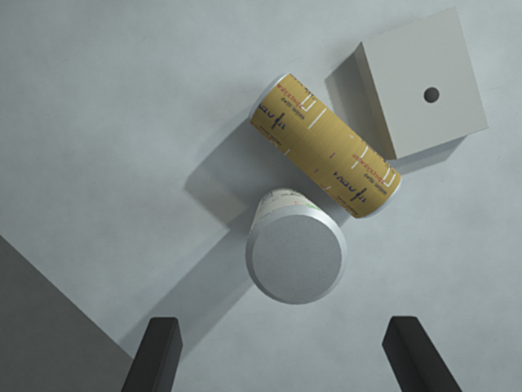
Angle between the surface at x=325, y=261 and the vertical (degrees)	90
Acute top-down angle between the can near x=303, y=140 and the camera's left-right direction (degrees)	42
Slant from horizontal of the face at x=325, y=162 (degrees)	25
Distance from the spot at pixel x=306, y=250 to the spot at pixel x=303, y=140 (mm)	105
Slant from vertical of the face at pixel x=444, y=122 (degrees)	90
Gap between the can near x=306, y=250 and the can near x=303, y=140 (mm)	16
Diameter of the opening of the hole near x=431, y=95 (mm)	13
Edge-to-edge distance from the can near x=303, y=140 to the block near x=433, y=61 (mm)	11
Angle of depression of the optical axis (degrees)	84
